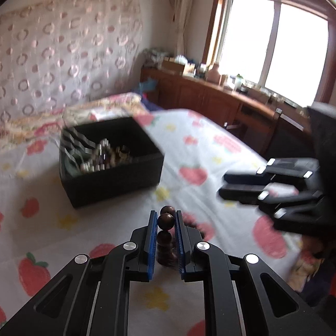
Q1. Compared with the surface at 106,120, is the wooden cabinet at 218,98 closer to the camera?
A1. no

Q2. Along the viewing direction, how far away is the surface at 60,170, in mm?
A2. About 148 mm.

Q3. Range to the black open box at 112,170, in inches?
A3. I'd estimate 6.7 in.

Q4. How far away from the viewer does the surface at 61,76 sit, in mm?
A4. It's roughly 1312 mm from the lens.

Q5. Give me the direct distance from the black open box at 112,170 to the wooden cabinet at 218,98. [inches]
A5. It comes to 54.7 in.

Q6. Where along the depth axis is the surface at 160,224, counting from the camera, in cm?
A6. Looks like 10.9 cm.

